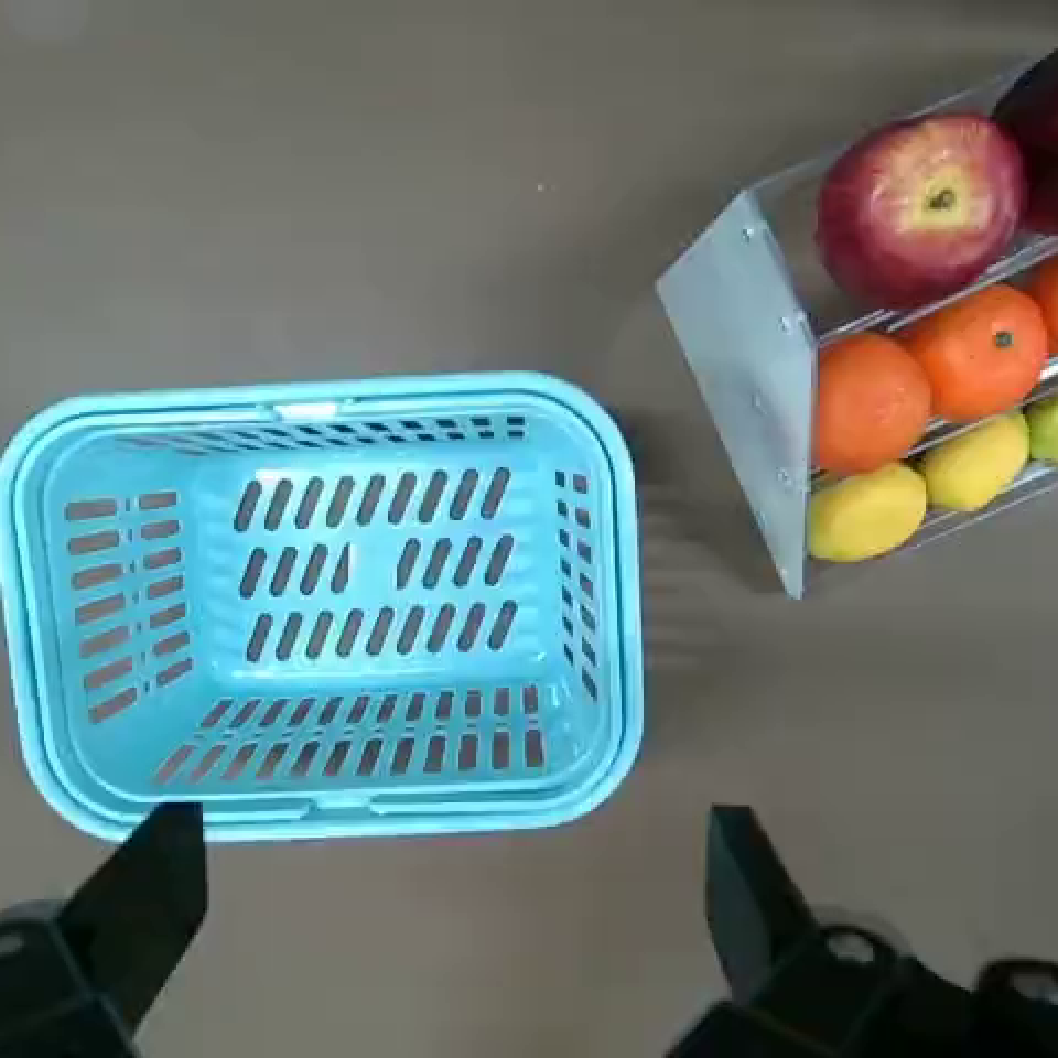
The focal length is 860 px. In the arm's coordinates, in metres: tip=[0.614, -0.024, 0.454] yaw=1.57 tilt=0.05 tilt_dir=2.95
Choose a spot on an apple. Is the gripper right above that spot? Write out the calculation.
Apple: pixel (922, 203)
Spot straight below the gripper: (500, 561)
Offset right in the picture ~ 0.172 m
Offset up in the picture ~ 0.168 m
Picture right, in the arm's axes = (cos(yaw), sin(yaw)) = (cos(1.57), sin(1.57)) = (0.001, 1.000)
Picture up, in the arm's axes = (-sin(yaw), cos(yaw)) = (-1.000, 0.001)
Move = offset right * picture right + offset up * picture up = 0.172 * (0.001, 1.000) + 0.168 * (-1.000, 0.001) = (-0.168, 0.172) m
New position = tip + move = (0.614, -0.024) + (-0.168, 0.172) = (0.446, 0.148) m
Distance to move = sqrt((-0.168)**2 + 0.172**2) = 0.240 m
Lined up (within 0.02 m)? 0.240 >= 0.02, so no
